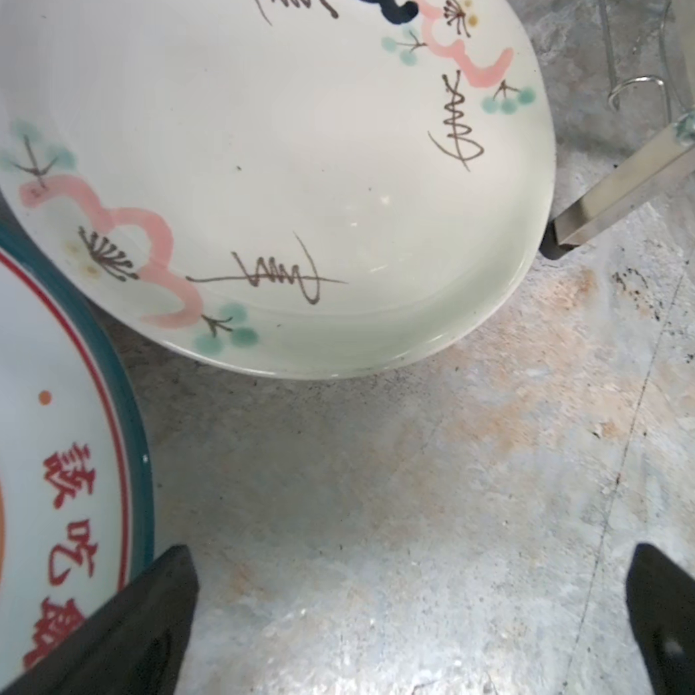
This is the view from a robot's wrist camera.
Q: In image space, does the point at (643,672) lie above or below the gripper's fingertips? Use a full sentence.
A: The point at (643,672) appears below the gripper's fingertips in the picture.
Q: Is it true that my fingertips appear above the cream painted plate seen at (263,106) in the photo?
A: No.
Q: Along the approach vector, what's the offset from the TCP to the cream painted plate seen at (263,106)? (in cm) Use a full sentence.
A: The gripper's remaining advance to be level with the cream painted plate seen at (263,106) is 12.1 cm.
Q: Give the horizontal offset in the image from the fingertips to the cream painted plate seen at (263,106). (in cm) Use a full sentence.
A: To line the gripper up with the cream painted plate seen at (263,106), it needs to move 5.4 cm to the left.
